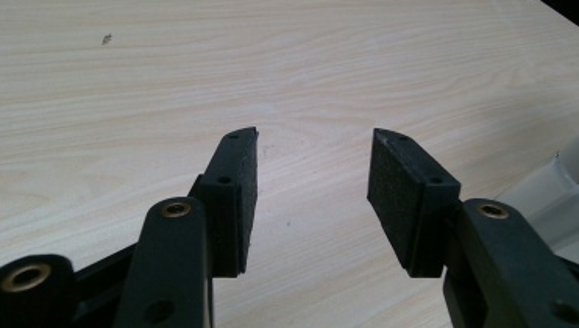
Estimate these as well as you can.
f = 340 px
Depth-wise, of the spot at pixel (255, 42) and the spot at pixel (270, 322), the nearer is the spot at pixel (270, 322).
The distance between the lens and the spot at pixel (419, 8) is 0.451 metres.
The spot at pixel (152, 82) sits 0.263 metres from the camera.
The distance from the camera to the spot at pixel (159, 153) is 0.226 metres.
